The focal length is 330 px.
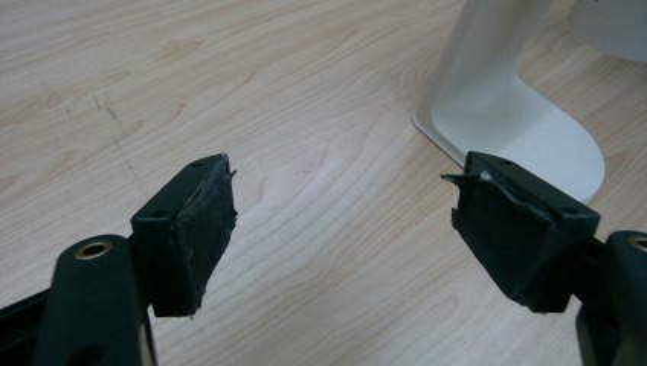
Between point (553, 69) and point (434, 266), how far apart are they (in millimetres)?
240

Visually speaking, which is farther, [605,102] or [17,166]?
[605,102]

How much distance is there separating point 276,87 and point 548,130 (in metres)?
0.216

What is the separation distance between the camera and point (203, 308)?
0.601 ft

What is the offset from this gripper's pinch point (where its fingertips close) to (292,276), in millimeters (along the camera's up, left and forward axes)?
(-60, 23, 88)

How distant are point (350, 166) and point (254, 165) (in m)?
0.068

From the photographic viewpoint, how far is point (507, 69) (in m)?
0.262

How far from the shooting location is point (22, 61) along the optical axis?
0.894 ft

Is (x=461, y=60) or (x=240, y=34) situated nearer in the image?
(x=461, y=60)

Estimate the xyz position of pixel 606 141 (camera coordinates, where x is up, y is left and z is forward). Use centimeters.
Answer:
(3.4, -22.7, 26.4)

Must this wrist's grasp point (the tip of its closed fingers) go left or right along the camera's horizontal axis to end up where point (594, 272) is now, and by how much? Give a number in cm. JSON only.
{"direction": "right", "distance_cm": 5.2}

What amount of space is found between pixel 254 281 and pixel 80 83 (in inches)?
8.67

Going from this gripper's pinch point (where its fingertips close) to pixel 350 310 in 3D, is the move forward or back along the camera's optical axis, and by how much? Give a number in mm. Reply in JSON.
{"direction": "forward", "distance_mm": 80}

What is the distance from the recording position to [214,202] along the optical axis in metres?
0.094

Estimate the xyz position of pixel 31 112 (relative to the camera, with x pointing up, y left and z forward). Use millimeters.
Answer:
(53, 219, 246)

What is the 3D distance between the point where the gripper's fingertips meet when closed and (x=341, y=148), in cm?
14.0

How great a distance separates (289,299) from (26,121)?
0.767 ft

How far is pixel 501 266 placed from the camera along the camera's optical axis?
87 millimetres

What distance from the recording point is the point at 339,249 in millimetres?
206

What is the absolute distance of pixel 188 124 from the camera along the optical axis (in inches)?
9.83

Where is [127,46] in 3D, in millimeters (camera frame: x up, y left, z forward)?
(121, 173, 290)

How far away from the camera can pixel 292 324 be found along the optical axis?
0.596 feet

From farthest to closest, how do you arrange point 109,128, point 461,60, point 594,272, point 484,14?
point 109,128, point 461,60, point 484,14, point 594,272

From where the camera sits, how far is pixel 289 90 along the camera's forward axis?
10.78 inches

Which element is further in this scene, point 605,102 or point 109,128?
point 605,102

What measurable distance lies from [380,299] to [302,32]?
0.250m

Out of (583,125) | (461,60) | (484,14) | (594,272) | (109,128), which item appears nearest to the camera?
(594,272)
